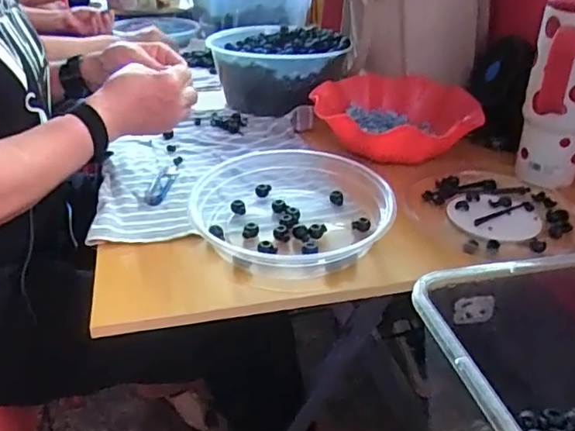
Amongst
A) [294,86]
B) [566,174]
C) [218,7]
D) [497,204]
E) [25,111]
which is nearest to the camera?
[25,111]

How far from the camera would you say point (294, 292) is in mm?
516

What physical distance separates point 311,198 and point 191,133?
0.264 m

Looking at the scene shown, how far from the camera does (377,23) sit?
1.037 meters

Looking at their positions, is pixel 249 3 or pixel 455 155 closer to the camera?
pixel 455 155

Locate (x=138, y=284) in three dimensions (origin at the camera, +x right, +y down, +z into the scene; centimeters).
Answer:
(-13.8, 6.3, 51.9)

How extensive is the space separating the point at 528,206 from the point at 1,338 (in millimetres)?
632

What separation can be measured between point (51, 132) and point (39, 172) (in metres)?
0.052

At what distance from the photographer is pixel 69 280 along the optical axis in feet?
2.223

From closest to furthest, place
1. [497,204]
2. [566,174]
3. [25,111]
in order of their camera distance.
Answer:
1. [25,111]
2. [497,204]
3. [566,174]

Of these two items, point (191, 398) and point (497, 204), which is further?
point (191, 398)

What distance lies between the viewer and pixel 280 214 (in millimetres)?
617

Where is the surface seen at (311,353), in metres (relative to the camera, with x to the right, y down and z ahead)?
(0.035, 0.197, 0.798)

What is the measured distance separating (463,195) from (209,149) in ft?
1.154

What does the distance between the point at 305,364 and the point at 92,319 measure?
411 millimetres

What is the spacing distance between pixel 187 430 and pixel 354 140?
24.32 inches

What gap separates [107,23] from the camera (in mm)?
1474

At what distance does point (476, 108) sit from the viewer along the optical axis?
2.958 feet

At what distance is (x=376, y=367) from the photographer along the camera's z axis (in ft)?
2.679

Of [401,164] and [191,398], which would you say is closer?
[401,164]

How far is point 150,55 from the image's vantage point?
814mm

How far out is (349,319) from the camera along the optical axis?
2.534 feet

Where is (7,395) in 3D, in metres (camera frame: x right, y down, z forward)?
(-0.304, 0.196, 0.612)
